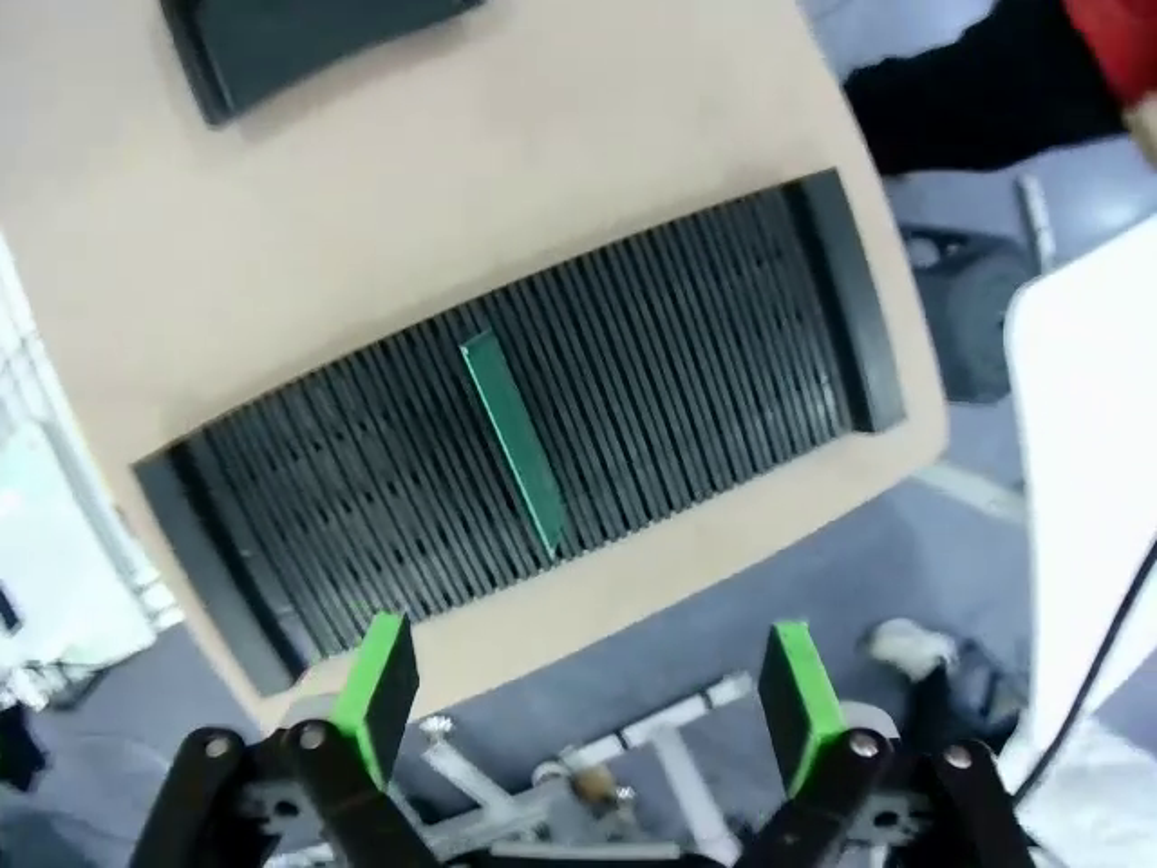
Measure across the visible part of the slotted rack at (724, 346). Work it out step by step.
Actual span ~ 17.8 cm
Edge pixels: (475, 297), (586, 553)
Apparent span = sqrt((586 - 475)**2 + (553 - 297)**2) = 279 px
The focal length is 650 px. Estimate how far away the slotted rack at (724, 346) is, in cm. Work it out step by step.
Depth = focal length * actual span / apparent span = 650 * 17.8 / 279 = 41.5 cm
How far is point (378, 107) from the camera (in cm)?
35.5
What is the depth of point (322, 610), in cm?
39.6
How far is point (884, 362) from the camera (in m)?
0.40
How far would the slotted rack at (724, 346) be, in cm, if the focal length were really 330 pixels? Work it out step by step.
Depth = focal length * actual span / apparent span = 330 * 17.8 / 279 = 21.1 cm
